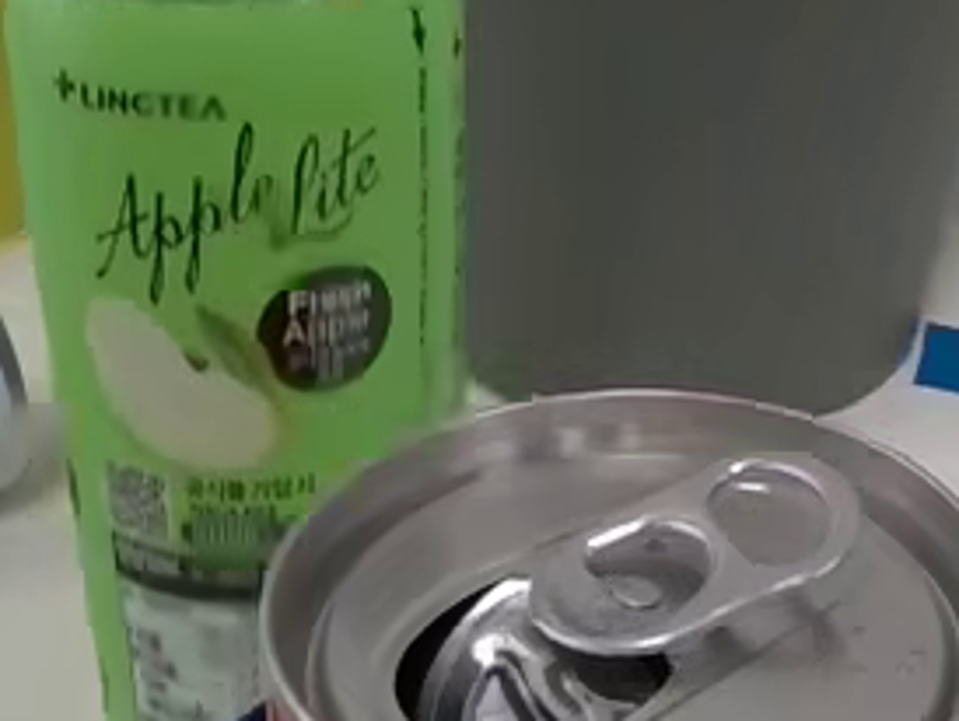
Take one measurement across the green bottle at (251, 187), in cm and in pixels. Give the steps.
Real size ≈ 5.8 cm
Endpoints: (27, 212), (459, 164)
Size in the image = √((459 − 27)² + (212 − 164)²) = 435 px
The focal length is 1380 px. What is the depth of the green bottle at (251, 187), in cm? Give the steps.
Distance = focal length × real size ÷ size in the image = 1380 × 5.8 ÷ 435 = 18.4 cm
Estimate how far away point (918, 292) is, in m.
0.393
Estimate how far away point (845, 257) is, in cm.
35.0
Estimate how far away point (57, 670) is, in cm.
28.0
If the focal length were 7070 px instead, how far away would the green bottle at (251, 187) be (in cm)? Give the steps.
Distance = focal length × real size ÷ size in the image = 7070 × 5.8 ÷ 435 = 94.3 cm
